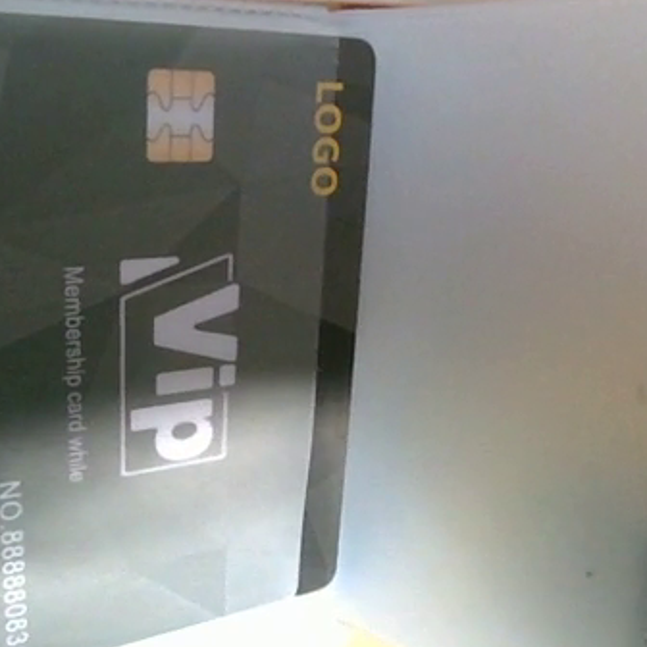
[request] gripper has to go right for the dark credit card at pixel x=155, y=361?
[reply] Nope
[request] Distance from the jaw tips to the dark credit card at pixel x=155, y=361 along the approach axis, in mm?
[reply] 14 millimeters
